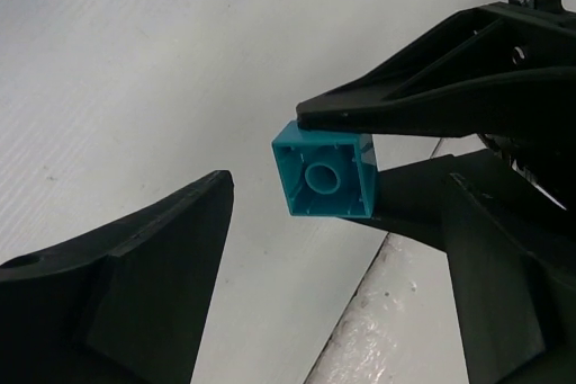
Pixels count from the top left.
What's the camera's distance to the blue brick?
0.163 m
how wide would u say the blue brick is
0.036 m
